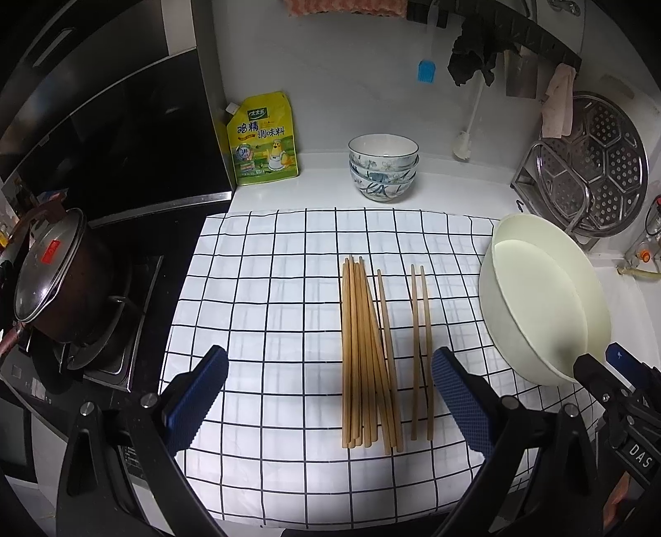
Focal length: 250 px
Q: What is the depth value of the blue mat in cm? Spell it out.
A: Blue mat not found.
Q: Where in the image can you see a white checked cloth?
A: (281,289)
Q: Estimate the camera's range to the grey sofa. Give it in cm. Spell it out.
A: Grey sofa not found.
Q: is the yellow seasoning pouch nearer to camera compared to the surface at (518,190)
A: Yes.
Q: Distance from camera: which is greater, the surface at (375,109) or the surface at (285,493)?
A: The surface at (375,109).
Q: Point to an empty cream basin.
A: (537,298)
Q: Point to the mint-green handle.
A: Mint-green handle not visible.
